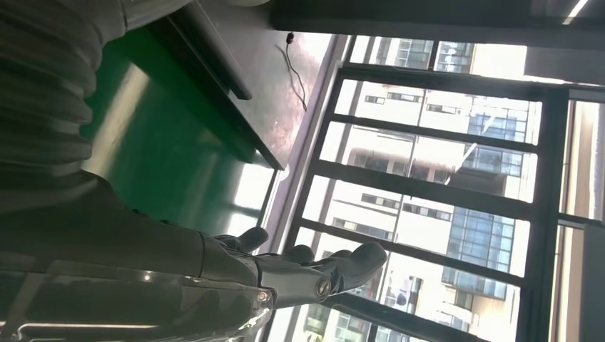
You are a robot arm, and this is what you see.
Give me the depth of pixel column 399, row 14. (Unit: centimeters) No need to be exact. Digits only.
51

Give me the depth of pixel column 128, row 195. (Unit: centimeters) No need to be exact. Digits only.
44

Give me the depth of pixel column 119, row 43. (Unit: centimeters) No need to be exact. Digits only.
37

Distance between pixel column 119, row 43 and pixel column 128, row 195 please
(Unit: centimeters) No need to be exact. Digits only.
20

